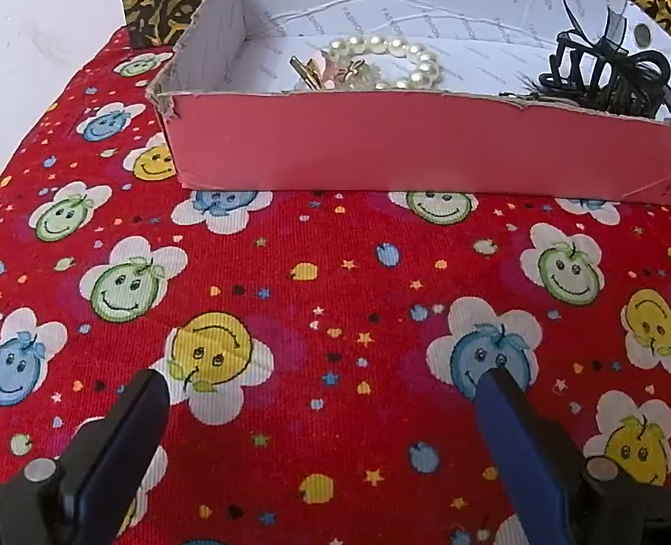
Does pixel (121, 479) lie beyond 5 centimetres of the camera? yep
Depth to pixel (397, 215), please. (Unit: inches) 6.7 inches
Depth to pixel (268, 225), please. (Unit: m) 0.168 metres
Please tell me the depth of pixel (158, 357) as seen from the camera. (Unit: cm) 13.4 centimetres
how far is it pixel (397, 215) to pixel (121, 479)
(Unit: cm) 13.1 centimetres
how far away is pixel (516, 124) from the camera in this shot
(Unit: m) 0.146 metres
